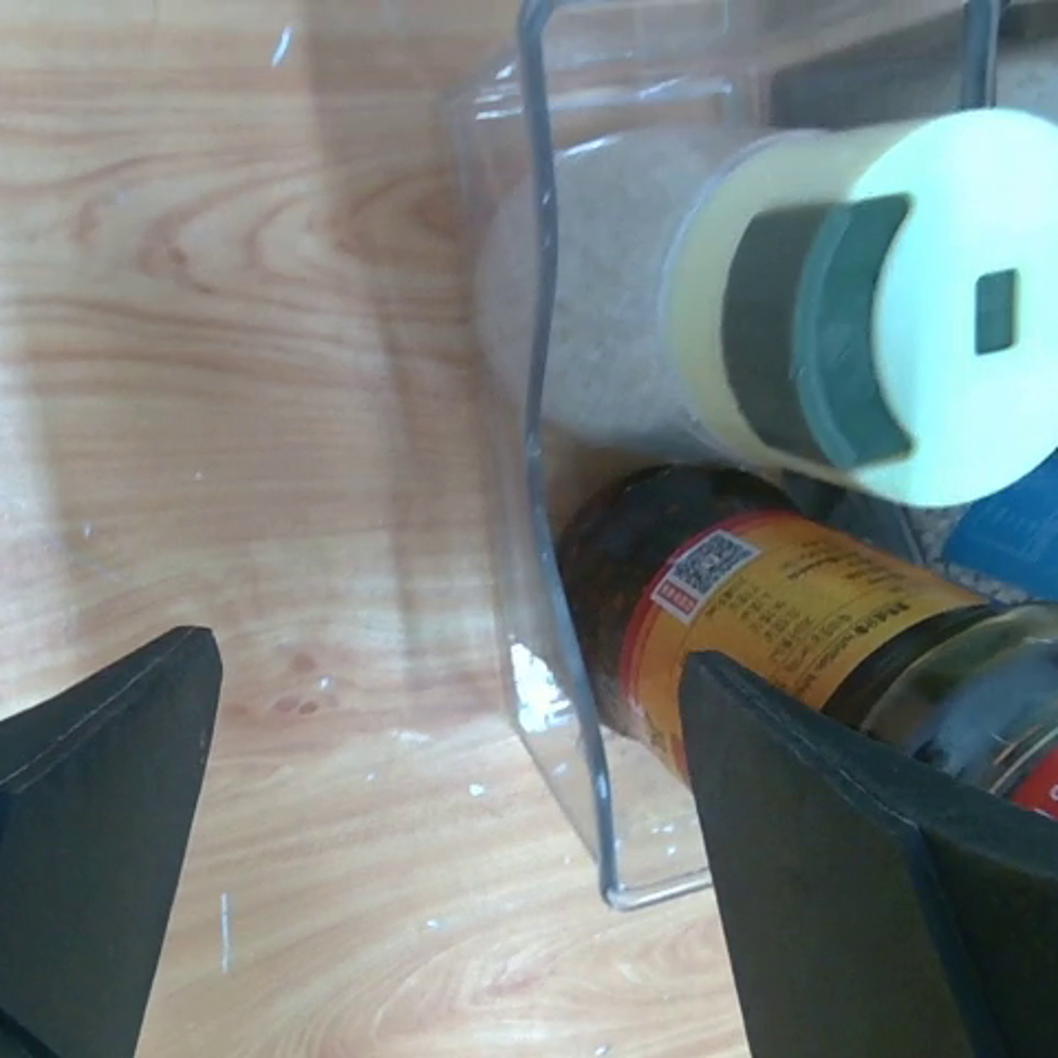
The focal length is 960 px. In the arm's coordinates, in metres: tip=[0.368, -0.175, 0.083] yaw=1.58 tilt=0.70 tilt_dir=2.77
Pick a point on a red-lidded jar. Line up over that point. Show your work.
Red-lidded jar: at (1039, 699)
Spot straight below the gripper: (354, 548)
Gap right in the image ≈ 0.060 m
Gap up in the image ≈ 0.008 m (measured parallel to the ground, though from here the point appears below the landing spot)
Image right, in the arm's axes = (cos(yaw), sin(yaw)) = (cos(1.58), sin(1.58)) = (-0.009, 1.000)
Image up, in the arm's axes = (-sin(yaw), cos(yaw)) = (-1.000, -0.009)
Move = gap right × image right + gap up × image up = 0.060 × (-0.009, 1.000) + 0.008 × (-1.000, -0.009) = (-0.009, 0.060) m
Goal = tip + move = (0.368, -0.175) + (-0.009, 0.060) = (0.359, -0.115) m
Length of the move = √((-0.009)² + 0.060²) = 0.061 m
Already lined up (within 0.02 m)? 0.061 ≥ 0.02, so no
